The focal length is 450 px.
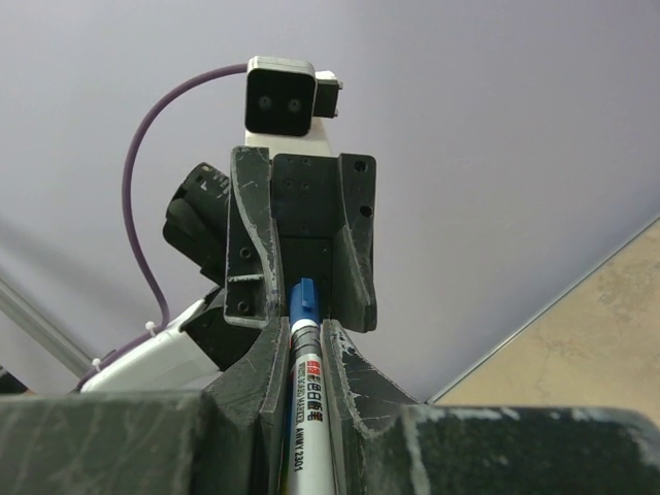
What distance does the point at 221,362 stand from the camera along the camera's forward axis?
0.39 m

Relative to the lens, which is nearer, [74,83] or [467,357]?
[74,83]

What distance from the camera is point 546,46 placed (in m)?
0.69

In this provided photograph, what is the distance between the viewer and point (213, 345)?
0.38 metres

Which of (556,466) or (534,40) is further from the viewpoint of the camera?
(534,40)

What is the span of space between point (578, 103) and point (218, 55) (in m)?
0.56

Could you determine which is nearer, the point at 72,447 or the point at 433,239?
the point at 72,447

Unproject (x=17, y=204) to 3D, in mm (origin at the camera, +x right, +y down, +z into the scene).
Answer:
(-495, -68, 684)

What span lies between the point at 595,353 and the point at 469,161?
0.33 m

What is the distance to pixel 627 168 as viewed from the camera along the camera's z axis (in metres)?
0.74

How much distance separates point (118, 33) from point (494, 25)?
55.4 cm

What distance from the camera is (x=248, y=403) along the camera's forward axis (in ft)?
0.25

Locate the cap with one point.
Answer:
[302,299]

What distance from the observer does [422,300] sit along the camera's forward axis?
0.76 m

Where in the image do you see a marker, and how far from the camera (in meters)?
(308, 402), 0.098 meters

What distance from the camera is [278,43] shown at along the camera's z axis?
0.66 metres

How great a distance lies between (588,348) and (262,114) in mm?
544

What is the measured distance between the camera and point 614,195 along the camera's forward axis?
74.5cm

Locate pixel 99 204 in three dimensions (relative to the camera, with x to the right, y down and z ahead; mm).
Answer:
(-364, -67, 692)
